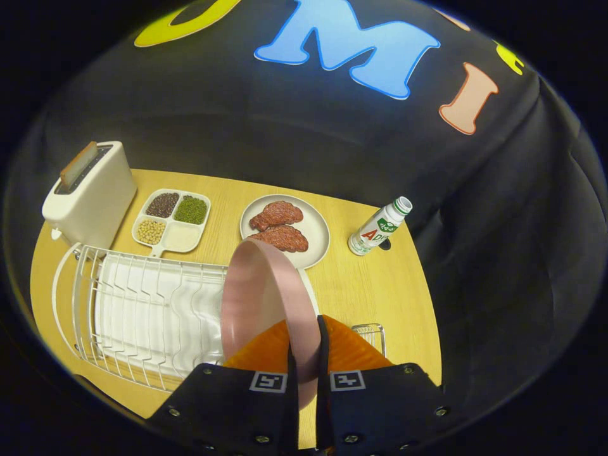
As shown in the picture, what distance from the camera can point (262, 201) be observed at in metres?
0.47

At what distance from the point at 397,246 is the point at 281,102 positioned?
1.776ft

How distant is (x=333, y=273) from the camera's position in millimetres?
447

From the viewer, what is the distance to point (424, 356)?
1.179 feet

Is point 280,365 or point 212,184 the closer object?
point 280,365

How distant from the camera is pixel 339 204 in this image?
1.994ft

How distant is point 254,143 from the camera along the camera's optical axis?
45.4 cm

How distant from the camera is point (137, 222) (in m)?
0.33

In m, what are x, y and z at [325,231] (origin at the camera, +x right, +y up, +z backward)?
(0.049, -0.009, -0.479)

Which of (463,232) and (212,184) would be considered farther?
(463,232)

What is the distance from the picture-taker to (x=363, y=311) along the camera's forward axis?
1.332ft

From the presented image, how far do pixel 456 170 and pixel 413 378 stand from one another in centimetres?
77.2

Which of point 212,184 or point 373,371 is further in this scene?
point 212,184

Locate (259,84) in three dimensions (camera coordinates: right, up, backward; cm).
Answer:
(-9.4, 34.1, -32.1)

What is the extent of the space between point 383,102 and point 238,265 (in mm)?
483

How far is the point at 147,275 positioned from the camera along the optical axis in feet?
0.94

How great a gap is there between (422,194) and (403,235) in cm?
21.1
